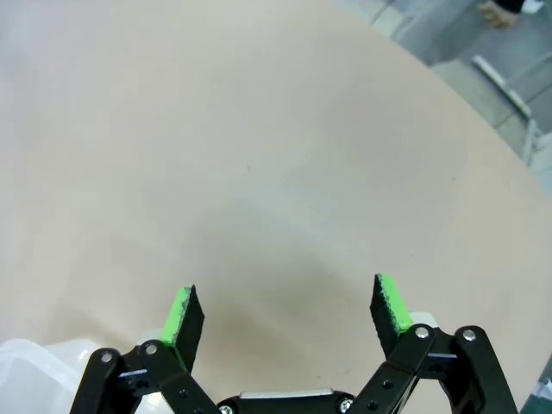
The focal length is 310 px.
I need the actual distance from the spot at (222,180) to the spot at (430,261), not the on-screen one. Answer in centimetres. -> 19.7 centimetres
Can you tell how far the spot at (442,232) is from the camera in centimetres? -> 26.4 centimetres
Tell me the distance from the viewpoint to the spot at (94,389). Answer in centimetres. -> 7.3 centimetres
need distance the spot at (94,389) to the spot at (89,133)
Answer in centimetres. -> 23.0 centimetres
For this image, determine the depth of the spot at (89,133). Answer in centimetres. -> 23.4 centimetres
